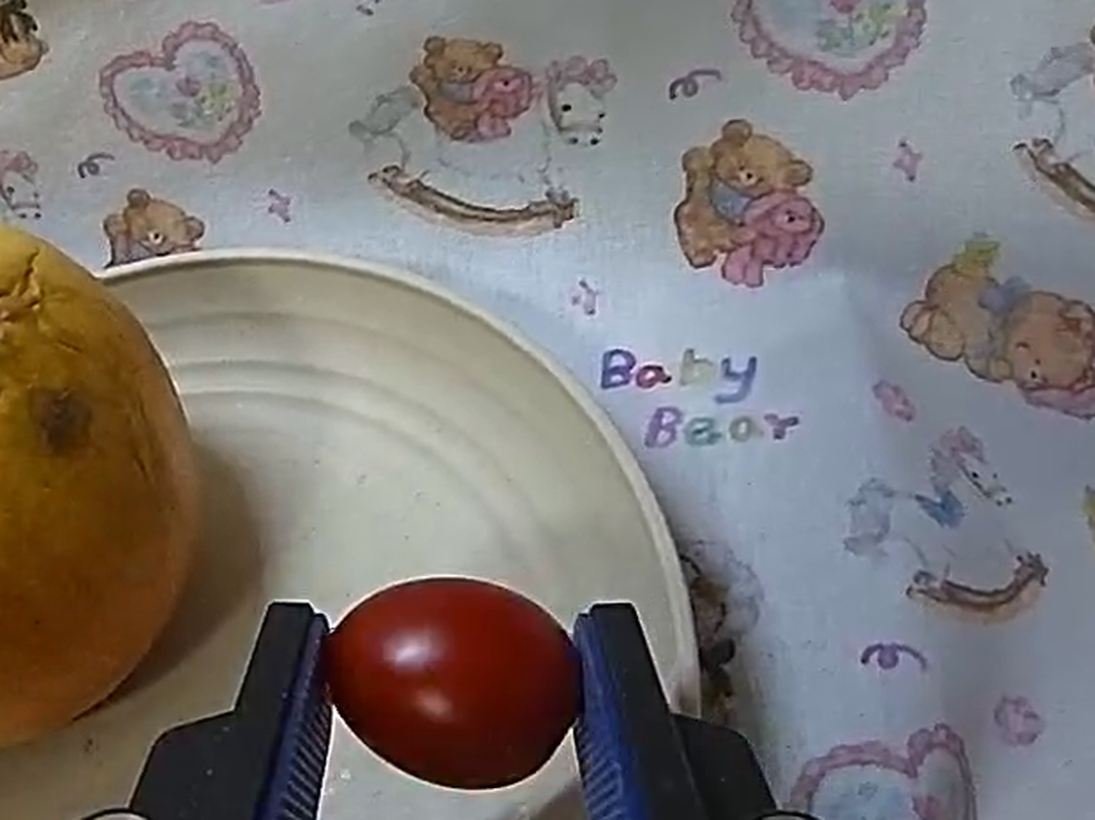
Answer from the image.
What's the cherry tomato at (x=455, y=681)'s width?
1.0 in
Estimate how far from the lens the cream plate is.
7.8 in
